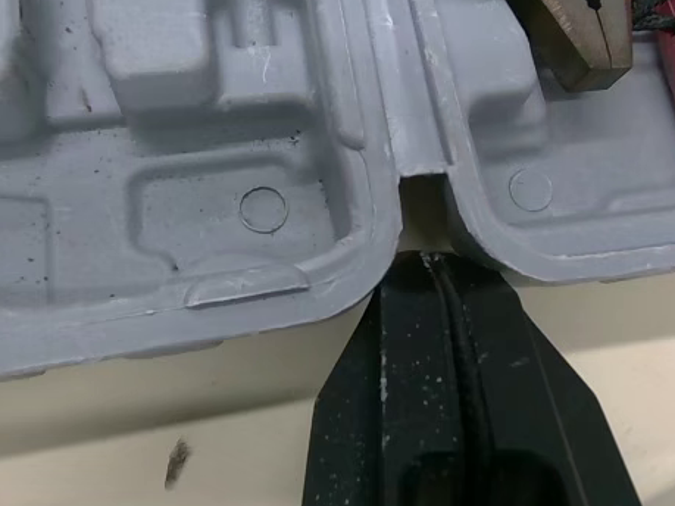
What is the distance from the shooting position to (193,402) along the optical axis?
0.095m

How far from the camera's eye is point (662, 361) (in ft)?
0.331

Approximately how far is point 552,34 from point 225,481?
0.090 metres

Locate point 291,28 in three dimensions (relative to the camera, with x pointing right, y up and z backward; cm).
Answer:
(-0.8, 3.7, -9.5)

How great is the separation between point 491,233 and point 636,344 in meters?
0.044

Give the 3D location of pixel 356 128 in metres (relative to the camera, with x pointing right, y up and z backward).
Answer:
(0.003, 0.018, -0.082)

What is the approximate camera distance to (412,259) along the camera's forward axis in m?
0.089

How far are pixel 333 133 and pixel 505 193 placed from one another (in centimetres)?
3.6

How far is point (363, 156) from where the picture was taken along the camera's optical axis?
81 mm

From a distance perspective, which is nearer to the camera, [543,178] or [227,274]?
[227,274]

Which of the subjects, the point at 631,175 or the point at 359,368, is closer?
the point at 359,368

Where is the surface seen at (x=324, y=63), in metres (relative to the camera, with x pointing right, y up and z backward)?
(-0.002, 0.028, -0.086)

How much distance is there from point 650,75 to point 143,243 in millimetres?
100

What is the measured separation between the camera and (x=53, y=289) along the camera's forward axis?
0.303 feet

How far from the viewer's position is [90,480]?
0.304ft

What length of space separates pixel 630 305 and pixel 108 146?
3.78 inches

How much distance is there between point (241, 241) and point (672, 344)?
0.080 metres

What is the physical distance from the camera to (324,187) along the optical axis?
0.098 metres

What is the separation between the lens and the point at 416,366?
0.068 m

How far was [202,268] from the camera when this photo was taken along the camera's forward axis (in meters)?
0.085
